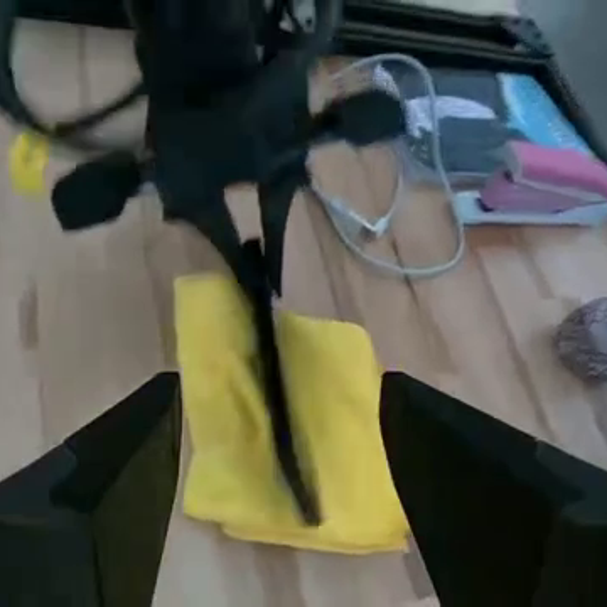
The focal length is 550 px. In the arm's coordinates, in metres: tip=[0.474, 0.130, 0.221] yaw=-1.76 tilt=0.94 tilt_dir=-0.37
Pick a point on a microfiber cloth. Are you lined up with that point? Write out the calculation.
Microfiber cloth: at (240, 498)
Spot straight below the gripper: (157, 553)
Error right in the picture ≈ 0.043 m
Error up in the picture ≈ 0.029 m
Picture right, in the arm's axes = (cos(yaw), sin(yaw)) = (cos(-1.76), sin(-1.76)) = (-0.188, -0.982)
Picture up, in the arm's axes = (-sin(yaw), cos(yaw)) = (0.982, -0.188)
Move = error right * picture right + error up * picture up = 0.043 * (-0.188, -0.982) + 0.029 * (0.982, -0.188) = (0.020, -0.048) m
Goal = tip + move = (0.474, 0.130) + (0.020, -0.048) = (0.494, 0.082) m
Distance to move = sqrt(0.020^2 + (-0.048)^2) = 0.052 m
Lined up (within 0.02 m)? 0.052 >= 0.02, so no
